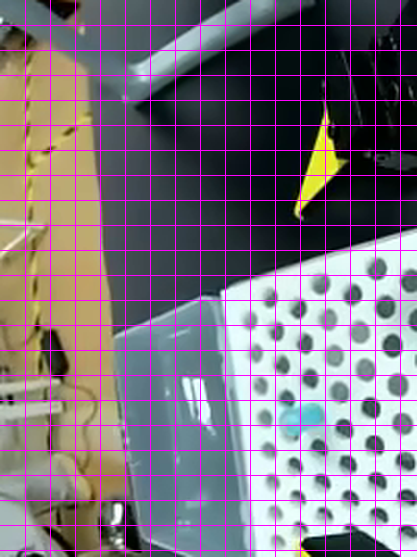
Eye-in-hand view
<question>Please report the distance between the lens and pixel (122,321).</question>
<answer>From where the picture was taken, pixel (122,321) is about 31.7 centimetres away.</answer>
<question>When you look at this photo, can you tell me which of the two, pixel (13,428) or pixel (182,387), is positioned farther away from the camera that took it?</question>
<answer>In terms of distance to the camera, between pixel (13,428) and pixel (182,387) the larger belongs to pixel (13,428).</answer>
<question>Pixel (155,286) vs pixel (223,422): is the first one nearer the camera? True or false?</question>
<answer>false</answer>
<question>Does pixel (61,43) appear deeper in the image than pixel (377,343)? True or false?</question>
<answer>true</answer>
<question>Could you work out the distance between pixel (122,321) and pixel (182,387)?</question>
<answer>The segment joining pixel (122,321) and pixel (182,387) has a length of 9.6 centimetres.</answer>
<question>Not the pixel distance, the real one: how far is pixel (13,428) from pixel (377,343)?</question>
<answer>The distance from pixel (13,428) to pixel (377,343) is 226.5 centimetres.</answer>
